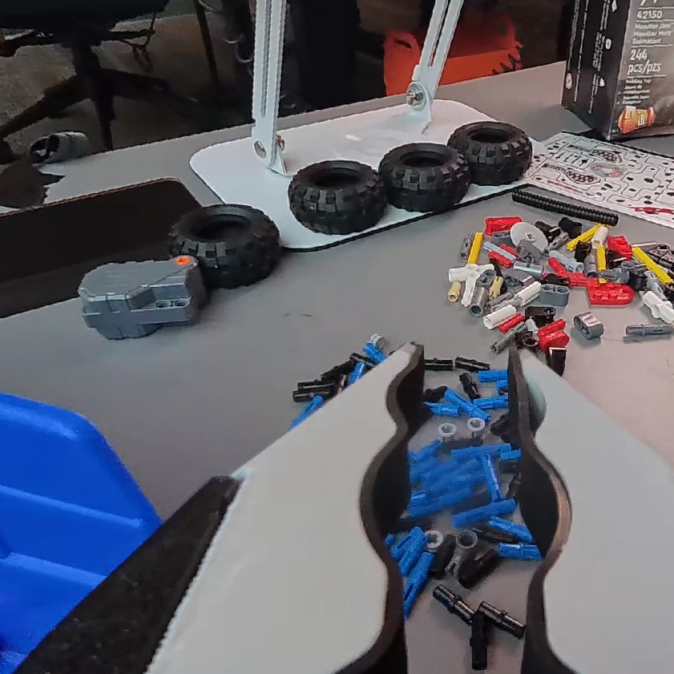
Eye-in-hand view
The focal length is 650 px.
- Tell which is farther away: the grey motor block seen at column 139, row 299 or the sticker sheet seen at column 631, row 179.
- the sticker sheet
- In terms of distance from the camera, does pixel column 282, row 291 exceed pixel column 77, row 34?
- no
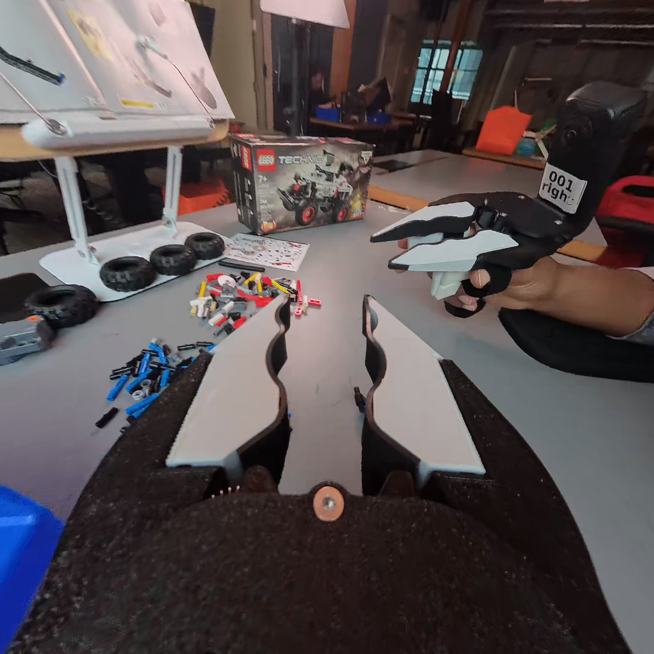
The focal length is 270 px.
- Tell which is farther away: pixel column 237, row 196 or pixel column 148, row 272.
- pixel column 237, row 196
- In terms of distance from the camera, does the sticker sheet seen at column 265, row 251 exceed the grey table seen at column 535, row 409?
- yes
